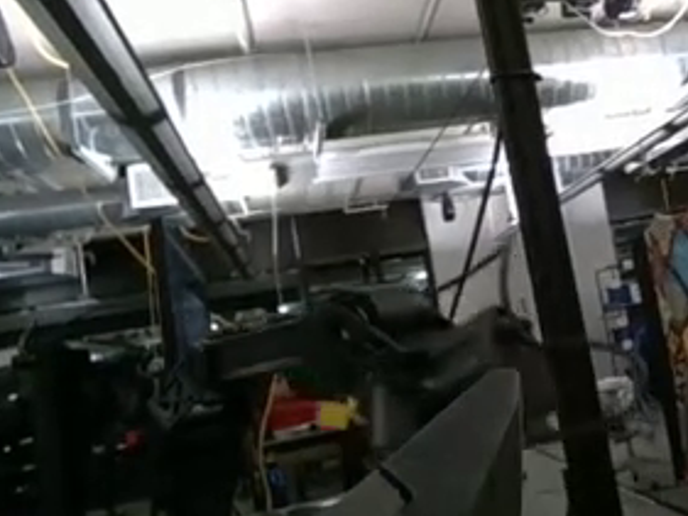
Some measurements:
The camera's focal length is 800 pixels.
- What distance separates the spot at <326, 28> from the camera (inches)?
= 171.1
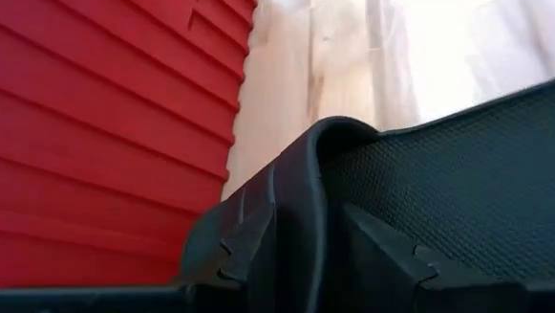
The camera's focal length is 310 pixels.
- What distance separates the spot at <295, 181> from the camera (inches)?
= 4.1
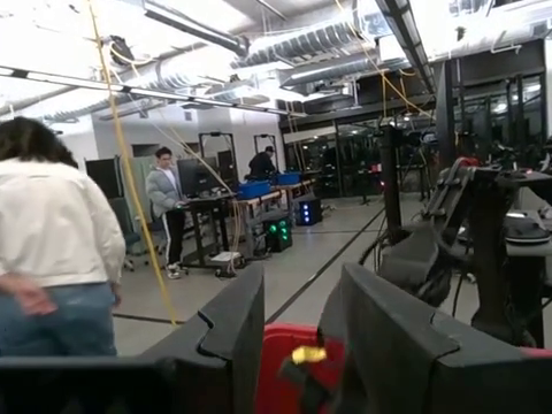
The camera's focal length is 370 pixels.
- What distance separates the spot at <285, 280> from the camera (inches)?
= 159.0
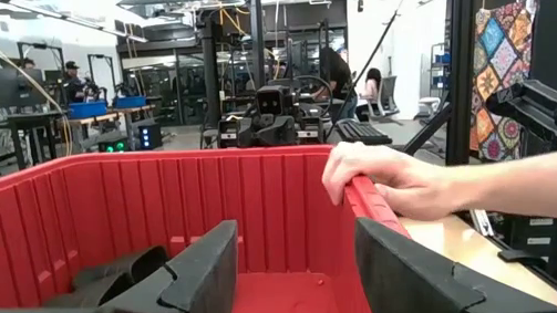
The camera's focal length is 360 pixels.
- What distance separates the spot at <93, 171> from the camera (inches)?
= 21.8
